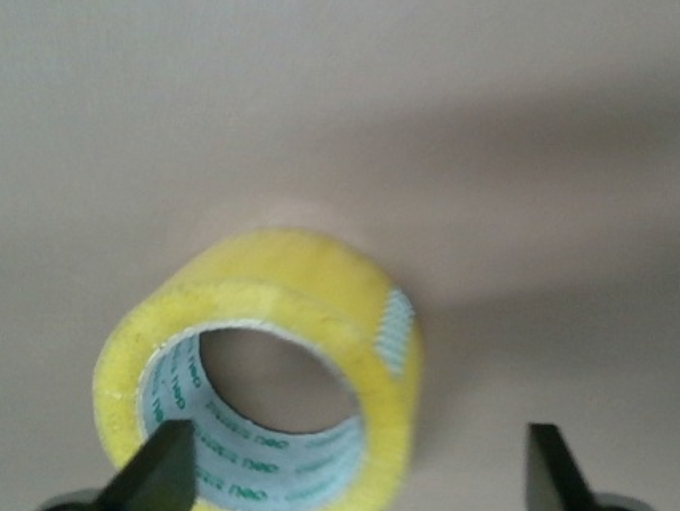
Query: Locate the tape and estimate the distance from the camera (meters). If it isn't there, say 'none'.
Result: (262,409), 0.25 meters
Query: Checking: how far is pixel (661,26) from pixel (356,320)? A rough figure will do.
Result: roughly 0.14 meters
Query: How far back from the lens is pixel (110,18)? A rough figure will do.
Result: 0.22 meters.
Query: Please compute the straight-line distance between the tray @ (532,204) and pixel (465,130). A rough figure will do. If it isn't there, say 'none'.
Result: none
